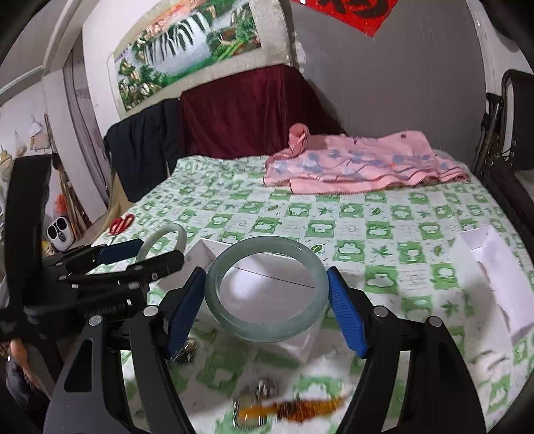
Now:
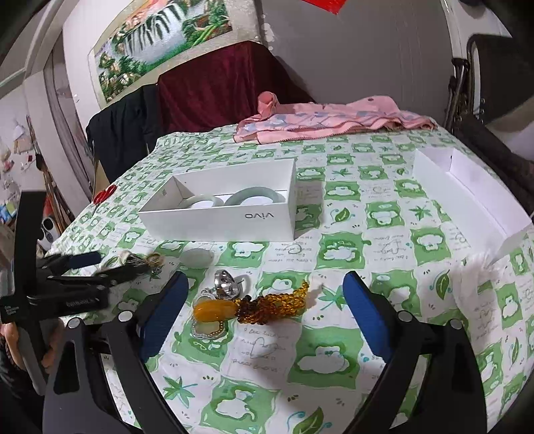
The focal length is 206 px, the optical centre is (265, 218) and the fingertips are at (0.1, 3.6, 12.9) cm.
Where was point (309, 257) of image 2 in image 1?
[344, 363]
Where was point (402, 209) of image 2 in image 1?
[434, 306]
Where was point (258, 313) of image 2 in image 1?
[296, 414]
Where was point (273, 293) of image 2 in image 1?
[309, 397]
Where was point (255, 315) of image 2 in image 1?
[293, 415]
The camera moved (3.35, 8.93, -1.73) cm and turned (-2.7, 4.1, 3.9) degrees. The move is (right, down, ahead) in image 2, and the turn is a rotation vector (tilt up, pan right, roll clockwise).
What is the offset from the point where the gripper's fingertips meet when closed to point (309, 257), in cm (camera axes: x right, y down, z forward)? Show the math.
In image 1: (344, 363)
Lens distortion: too large to triangulate
Depth by eye: about 17.6 cm
Right of the camera: about 3.9 cm
Down from the camera: about 3.4 cm
From the fingertips = (right, down, depth) - fingertips = (3.9, 3.4, 17.6) - (0.1, 3.6, 12.9) = (3.8, -0.2, 4.7) cm
Between the fingers? no
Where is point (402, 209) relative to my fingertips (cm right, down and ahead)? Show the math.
In image 1: (434, 306)
Lens distortion: too large to triangulate
Depth by eye: about 19.2 cm
Right of the camera: about 15.4 cm
Down from the camera: about -1.0 cm
From the fingertips = (right, down, depth) - fingertips = (15.4, -1.0, 19.2) - (0.1, 3.6, 12.9) = (15.3, -4.6, 6.3) cm
Between the fingers? no
